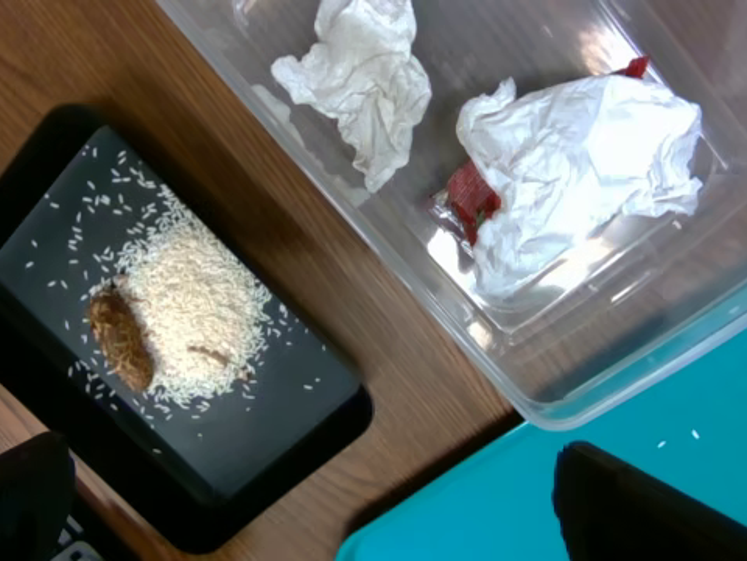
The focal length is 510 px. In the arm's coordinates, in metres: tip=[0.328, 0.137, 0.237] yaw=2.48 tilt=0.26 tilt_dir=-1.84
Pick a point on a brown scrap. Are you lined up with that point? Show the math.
Brown scrap: pixel (123, 338)
Going straight down, the gripper lands at: (354, 254)
Offset right in the picture ≈ -0.155 m
Offset up in the picture ≈ -0.060 m
Picture right, in the arm's axes = (cos(yaw), sin(yaw)) = (cos(2.48), sin(2.48)) = (-0.789, 0.614)
Picture up, in the arm's axes = (-sin(yaw), cos(yaw)) = (-0.614, -0.789)
Move = offset right · picture right + offset up · picture up = -0.155 · (-0.789, 0.614) + (-0.060) · (-0.614, -0.789) = (0.159, -0.048) m
Goal = tip + move = (0.328, 0.137) + (0.159, -0.048) = (0.487, 0.089) m
Distance to move = √(0.159² + (-0.048)²) = 0.166 m
Lined up (within 0.02 m)? 0.166 ≥ 0.02, so no
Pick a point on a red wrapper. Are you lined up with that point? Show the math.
Red wrapper: pixel (470, 195)
Going straight down, the gripper lands at: (354, 254)
Offset right in the picture ≈ 0.064 m
Offset up in the picture ≈ 0.041 m
Picture right, in the arm's axes = (cos(yaw), sin(yaw)) = (cos(2.48), sin(2.48)) = (-0.789, 0.614)
Picture up, in the arm's axes = (-sin(yaw), cos(yaw)) = (-0.614, -0.789)
Move = offset right · picture right + offset up · picture up = 0.064 · (-0.789, 0.614) + 0.041 · (-0.614, -0.789) = (-0.076, 0.007) m
Goal = tip + move = (0.328, 0.137) + (-0.076, 0.007) = (0.252, 0.144) m
Distance to move = √((-0.076)² + 0.007²) = 0.076 m
Lined up (within 0.02 m)? 0.076 ≥ 0.02, so no
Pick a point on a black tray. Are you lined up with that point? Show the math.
Black tray: pixel (2, 256)
Going straight down, the gripper lands at: (354, 254)
Offset right in the picture ≈ -0.251 m
Offset up in the picture ≈ -0.008 m
Picture right, in the arm's axes = (cos(yaw), sin(yaw)) = (cos(2.48), sin(2.48)) = (-0.789, 0.614)
Picture up, in the arm's axes = (-sin(yaw), cos(yaw)) = (-0.614, -0.789)
Move = offset right · picture right + offset up · picture up = -0.251 · (-0.789, 0.614) + (-0.008) · (-0.614, -0.789) = (0.203, -0.148) m
Goal = tip + move = (0.328, 0.137) + (0.203, -0.148) = (0.531, -0.011) m
Distance to move = √(0.203² + (-0.148)²) = 0.251 m
Lined up (within 0.02 m)? 0.251 ≥ 0.02, so no
